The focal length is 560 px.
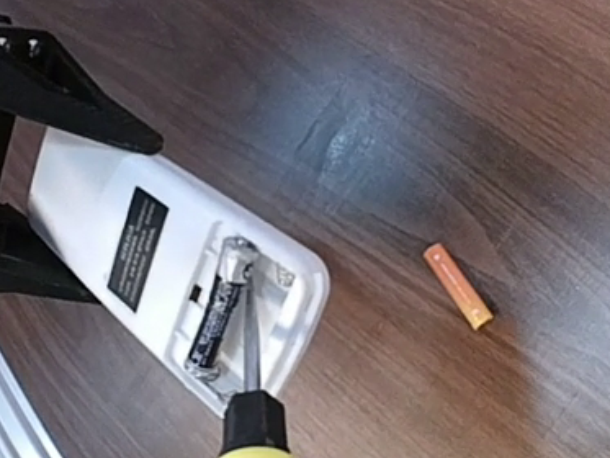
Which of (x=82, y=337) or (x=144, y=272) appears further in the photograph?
(x=82, y=337)

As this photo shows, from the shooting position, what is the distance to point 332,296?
10.94 inches

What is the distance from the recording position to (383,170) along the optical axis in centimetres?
28.0

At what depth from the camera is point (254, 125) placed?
320 millimetres

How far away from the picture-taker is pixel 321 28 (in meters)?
0.314

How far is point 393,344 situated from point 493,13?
7.01 inches

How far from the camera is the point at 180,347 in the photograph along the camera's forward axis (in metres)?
0.158

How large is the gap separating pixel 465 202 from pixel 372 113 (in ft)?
0.229

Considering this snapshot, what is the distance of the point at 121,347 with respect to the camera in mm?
331

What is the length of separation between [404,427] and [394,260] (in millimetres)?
80

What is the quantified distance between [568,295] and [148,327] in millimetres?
178

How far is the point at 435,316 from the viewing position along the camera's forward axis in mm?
253

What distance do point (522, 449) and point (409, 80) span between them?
7.46 inches

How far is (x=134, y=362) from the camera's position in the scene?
1.062 feet

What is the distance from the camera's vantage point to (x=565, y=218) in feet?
0.775

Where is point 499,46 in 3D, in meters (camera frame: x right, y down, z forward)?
(0.102, -0.093, 0.265)

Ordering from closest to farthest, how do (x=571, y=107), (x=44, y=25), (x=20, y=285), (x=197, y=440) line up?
(x=20, y=285) → (x=571, y=107) → (x=197, y=440) → (x=44, y=25)

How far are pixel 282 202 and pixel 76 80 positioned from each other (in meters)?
0.145

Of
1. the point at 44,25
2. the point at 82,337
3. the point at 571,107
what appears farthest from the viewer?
the point at 44,25

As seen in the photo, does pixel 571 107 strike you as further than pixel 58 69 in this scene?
Yes

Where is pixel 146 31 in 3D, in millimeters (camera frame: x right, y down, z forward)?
(-115, -146, 381)

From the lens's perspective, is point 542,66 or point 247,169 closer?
point 542,66

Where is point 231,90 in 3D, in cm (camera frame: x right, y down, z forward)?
(-4.5, -8.5, 33.4)
